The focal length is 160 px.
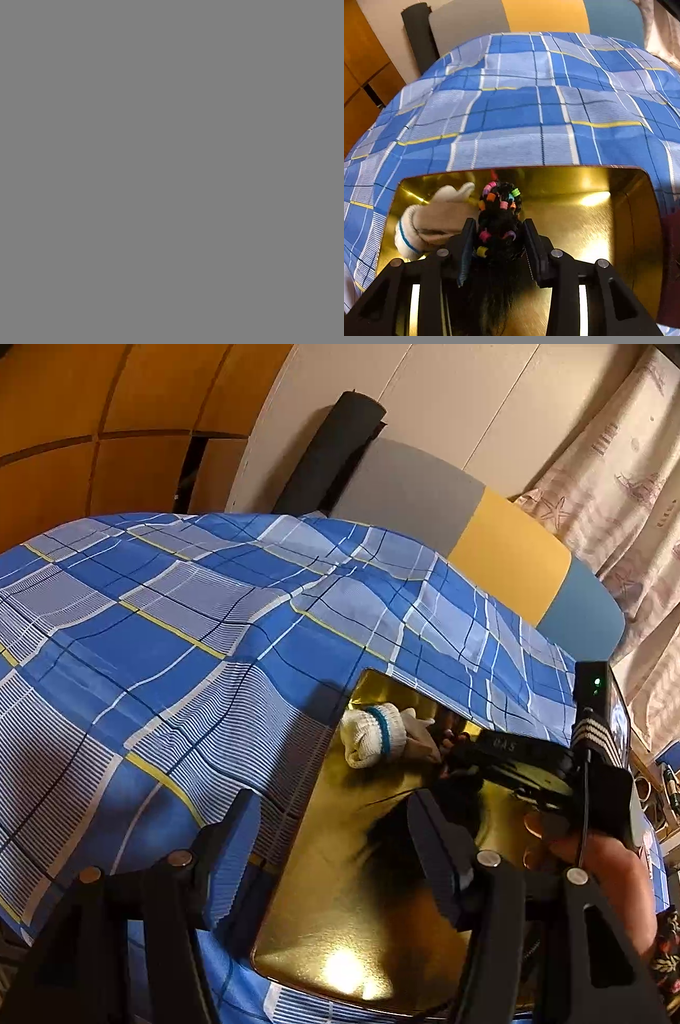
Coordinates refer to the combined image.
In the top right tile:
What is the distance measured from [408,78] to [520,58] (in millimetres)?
1099

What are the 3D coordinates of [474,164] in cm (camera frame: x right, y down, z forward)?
(-5.2, -0.4, 21.3)

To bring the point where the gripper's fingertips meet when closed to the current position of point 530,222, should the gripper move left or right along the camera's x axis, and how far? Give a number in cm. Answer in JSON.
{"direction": "right", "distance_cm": 2.3}

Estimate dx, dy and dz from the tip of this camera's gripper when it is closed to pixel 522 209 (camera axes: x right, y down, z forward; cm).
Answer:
(2.1, -0.2, 4.1)

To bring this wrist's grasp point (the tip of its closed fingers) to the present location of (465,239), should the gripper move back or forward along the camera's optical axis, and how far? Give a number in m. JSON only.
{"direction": "back", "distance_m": 0.041}

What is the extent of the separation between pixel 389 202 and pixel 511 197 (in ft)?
0.723

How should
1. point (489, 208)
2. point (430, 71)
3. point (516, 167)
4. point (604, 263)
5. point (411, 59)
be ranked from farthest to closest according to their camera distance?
point (411, 59)
point (430, 71)
point (516, 167)
point (489, 208)
point (604, 263)

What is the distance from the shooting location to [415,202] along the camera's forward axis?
18.0 centimetres

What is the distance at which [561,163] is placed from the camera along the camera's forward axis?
0.190m

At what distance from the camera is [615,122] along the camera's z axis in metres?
0.206

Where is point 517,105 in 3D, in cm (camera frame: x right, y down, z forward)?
(1.1, -10.9, 26.5)

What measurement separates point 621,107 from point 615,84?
182mm

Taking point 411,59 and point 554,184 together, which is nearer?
point 554,184

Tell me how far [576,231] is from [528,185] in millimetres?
71

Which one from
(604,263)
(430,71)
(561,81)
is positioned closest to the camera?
(604,263)

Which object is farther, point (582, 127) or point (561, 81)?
point (561, 81)

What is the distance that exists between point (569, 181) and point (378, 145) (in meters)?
0.469

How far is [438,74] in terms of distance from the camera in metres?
0.449

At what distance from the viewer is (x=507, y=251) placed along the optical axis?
0.098 metres

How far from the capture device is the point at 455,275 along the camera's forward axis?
0.057 meters

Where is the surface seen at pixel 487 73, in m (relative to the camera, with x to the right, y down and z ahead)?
(-0.055, -0.240, 0.349)

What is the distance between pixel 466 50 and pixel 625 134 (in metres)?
0.556

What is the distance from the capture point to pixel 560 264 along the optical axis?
6.5 centimetres

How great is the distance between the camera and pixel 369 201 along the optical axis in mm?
226

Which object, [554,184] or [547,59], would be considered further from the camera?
[547,59]

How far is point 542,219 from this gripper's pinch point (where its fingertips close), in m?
0.054

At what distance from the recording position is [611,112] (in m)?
0.216
